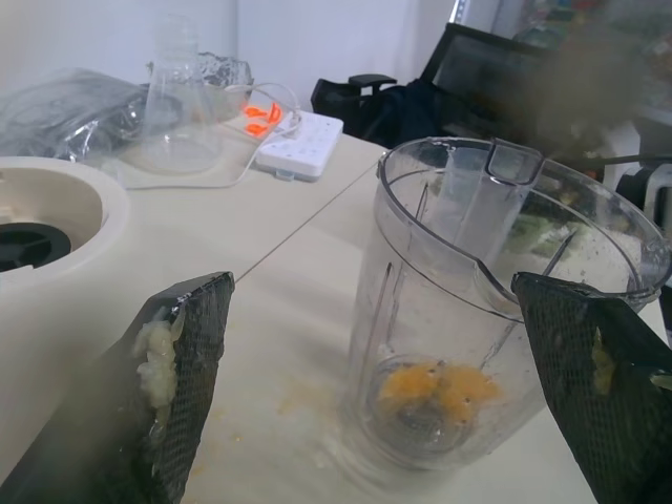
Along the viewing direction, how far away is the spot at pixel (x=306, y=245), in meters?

0.420 meters.

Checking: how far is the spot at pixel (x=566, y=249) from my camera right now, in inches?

8.8 inches.

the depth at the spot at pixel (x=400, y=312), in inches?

6.9 inches.

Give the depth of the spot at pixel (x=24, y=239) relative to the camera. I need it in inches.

7.1 inches.

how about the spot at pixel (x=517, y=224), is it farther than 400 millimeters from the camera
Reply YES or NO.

NO.

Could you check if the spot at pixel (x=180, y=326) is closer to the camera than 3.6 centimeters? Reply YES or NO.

NO.

